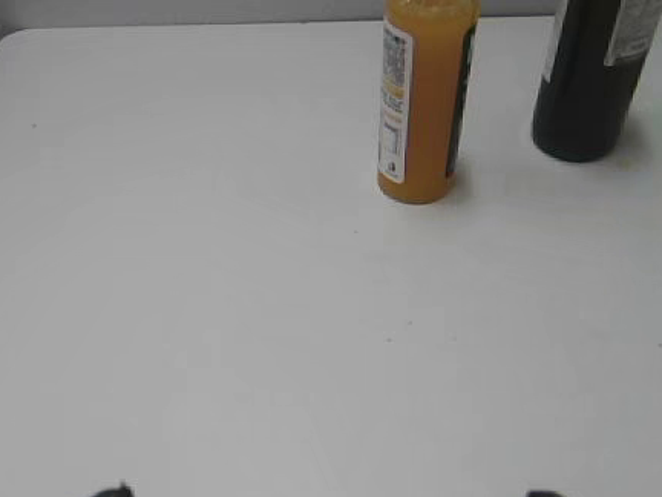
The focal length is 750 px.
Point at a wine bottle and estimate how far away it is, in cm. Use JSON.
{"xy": [601, 37], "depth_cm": 45.0}
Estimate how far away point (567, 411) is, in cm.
39.0
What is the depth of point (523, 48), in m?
0.61
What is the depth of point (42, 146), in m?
0.55
